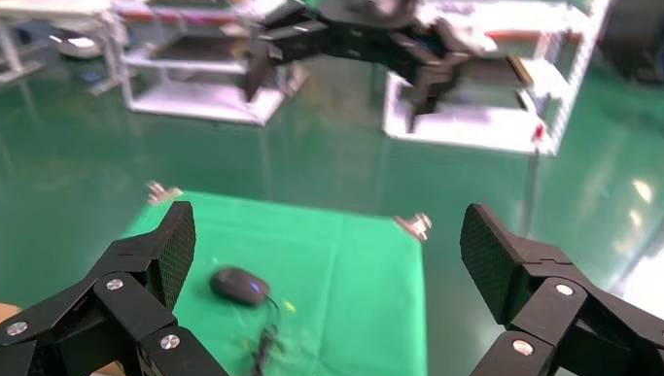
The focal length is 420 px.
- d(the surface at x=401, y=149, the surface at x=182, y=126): 4 ft
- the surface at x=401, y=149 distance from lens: 8 ft
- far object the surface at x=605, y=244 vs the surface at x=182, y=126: The surface at x=182, y=126
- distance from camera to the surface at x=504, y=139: 8 ft
